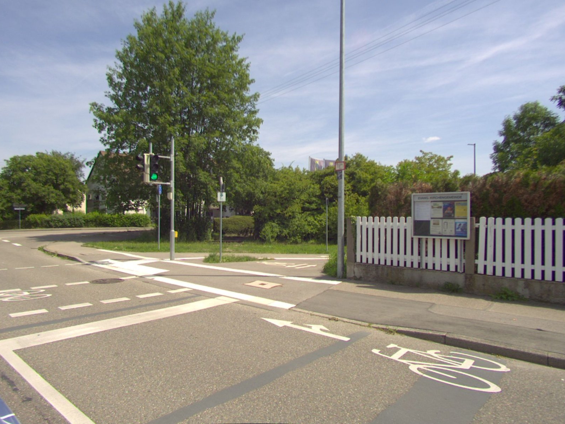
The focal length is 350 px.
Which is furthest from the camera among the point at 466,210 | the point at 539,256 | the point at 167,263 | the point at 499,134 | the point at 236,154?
the point at 499,134

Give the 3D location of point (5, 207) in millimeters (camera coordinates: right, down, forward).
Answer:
(-33019, -492, 39777)

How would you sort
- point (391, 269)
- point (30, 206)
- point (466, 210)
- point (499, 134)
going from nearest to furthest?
point (466, 210), point (391, 269), point (499, 134), point (30, 206)

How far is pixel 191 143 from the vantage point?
20.3 meters

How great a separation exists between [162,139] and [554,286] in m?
18.6

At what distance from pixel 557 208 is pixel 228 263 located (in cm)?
841

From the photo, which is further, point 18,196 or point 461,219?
point 18,196

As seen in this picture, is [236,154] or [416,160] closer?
[236,154]

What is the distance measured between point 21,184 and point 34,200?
432 centimetres

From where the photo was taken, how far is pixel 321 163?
3994cm

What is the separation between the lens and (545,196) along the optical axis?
6.29m

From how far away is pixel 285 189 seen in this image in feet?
76.0

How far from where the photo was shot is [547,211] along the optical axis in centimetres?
641

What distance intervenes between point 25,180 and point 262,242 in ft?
114

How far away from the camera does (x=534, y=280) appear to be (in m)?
6.16

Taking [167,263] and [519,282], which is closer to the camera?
[519,282]

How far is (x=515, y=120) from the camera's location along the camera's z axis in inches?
1024

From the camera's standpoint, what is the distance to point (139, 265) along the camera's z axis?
10.7m

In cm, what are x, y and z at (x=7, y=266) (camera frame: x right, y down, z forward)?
(-871, 169, 1059)

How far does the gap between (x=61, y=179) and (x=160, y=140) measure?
31424mm

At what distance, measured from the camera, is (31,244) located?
64.3 ft

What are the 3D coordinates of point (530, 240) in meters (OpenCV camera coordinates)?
(4.25, 0.47, 6.40)

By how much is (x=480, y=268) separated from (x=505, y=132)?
24203 millimetres
